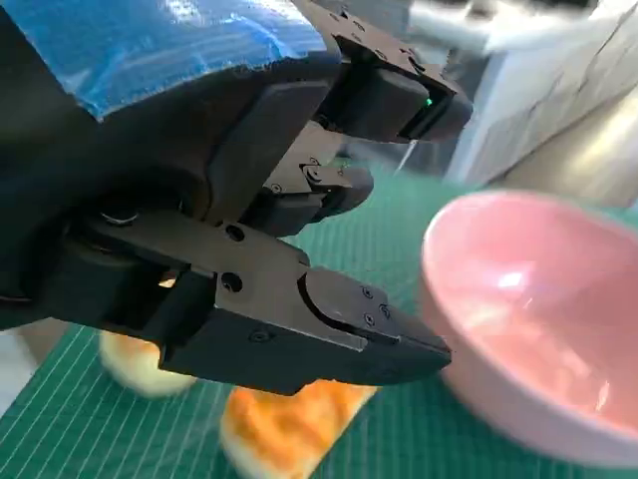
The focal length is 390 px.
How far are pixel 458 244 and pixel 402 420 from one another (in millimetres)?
127

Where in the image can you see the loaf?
[290, 430]

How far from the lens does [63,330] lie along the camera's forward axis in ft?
0.893

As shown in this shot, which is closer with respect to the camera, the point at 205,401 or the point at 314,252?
the point at 205,401

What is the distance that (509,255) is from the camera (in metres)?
0.306

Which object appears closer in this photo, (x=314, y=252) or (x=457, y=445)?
(x=457, y=445)

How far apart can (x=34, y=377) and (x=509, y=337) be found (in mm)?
333

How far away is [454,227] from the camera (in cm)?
27.5

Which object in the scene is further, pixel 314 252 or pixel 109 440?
pixel 314 252

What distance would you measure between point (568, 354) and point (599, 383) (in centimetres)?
2.8

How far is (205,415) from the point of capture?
0.241m

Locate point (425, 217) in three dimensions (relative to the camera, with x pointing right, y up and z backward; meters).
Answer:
(0.119, 0.028, -0.432)

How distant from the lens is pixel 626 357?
0.261m

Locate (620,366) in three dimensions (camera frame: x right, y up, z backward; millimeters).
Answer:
(204, -84, -260)

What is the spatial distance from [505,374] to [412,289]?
165 millimetres

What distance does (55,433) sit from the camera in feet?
0.731

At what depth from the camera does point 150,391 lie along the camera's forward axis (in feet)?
0.789

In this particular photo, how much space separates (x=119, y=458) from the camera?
217mm
